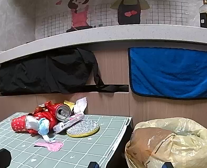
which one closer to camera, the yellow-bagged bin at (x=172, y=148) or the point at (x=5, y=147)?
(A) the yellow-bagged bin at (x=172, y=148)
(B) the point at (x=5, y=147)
A
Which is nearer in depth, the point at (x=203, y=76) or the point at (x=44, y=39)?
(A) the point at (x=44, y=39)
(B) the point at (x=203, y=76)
B
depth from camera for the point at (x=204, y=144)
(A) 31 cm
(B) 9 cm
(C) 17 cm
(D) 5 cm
A
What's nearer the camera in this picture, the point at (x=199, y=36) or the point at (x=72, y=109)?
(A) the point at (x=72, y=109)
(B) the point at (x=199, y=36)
B
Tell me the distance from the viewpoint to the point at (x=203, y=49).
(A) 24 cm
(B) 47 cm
B
